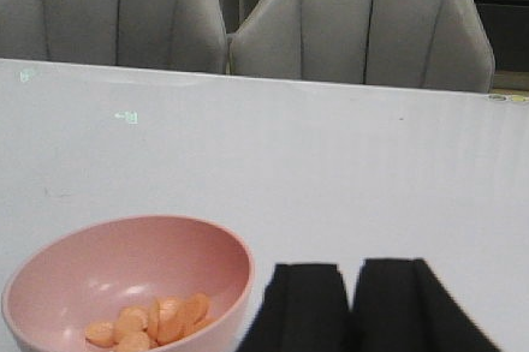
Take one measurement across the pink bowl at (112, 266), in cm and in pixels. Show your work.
Actual size ≈ 12.7 cm
Edges: (3, 307), (244, 307)
Apparent size = 244 - 3 = 241 px
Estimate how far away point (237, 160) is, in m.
0.647
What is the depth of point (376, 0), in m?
1.156
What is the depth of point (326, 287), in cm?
9.9
